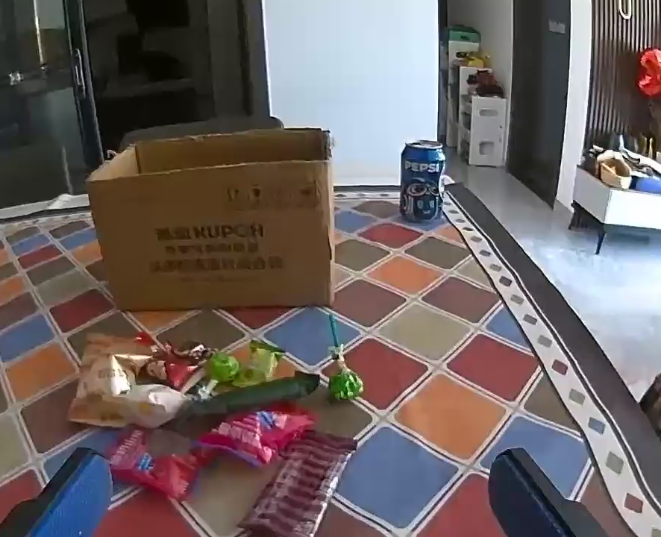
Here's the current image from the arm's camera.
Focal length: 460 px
<question>Let me know the depth of pixel (409, 357). In inches, please.</question>
<answer>About 15.0 inches.</answer>
<question>Which sits in front relative to the camera, pixel (215, 44) or pixel (580, 455)?</question>
<answer>Pixel (580, 455) is the nearer one.</answer>
<question>Not the pixel distance, the real one: how far is pixel (85, 125) from pixel (11, 378)? In inches, please.</question>
<answer>Roughly 62.4 inches.</answer>
<question>At what distance from the camera does pixel (233, 187) appear? In inches, please.</question>
<answer>Around 15.3 inches.</answer>
<question>Check whether the distance from the camera to pixel (85, 125) is below 40 inches. (yes/no)</question>
<answer>No.</answer>
<question>From this vantage point, how far off is pixel (11, 378)? In inches, please.</question>
<answer>Roughly 14.0 inches.</answer>
<question>Depth estimate for pixel (145, 148), please. In inches, please.</question>
<answer>Around 19.9 inches.</answer>
